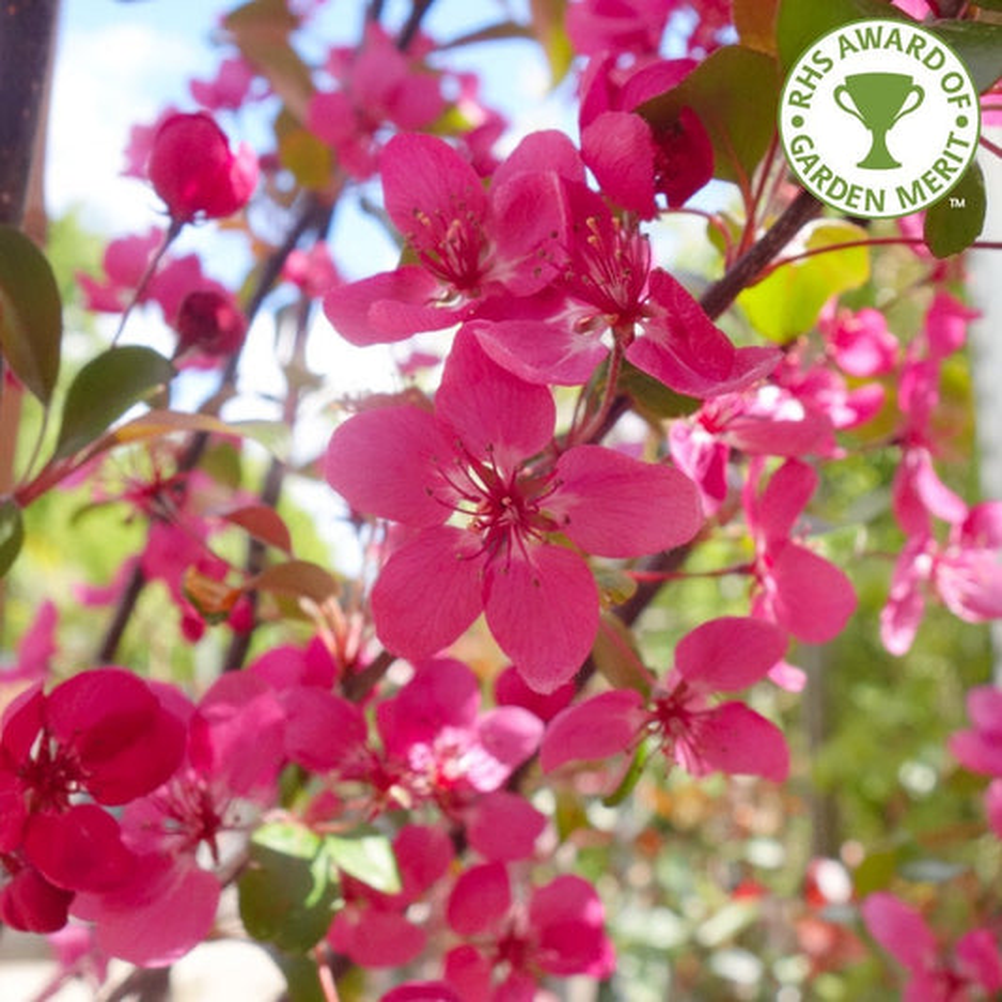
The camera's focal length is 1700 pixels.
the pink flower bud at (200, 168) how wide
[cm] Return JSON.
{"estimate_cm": 1.6}

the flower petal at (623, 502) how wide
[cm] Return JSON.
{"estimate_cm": 1.1}

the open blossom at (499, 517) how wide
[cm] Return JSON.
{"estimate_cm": 4.1}

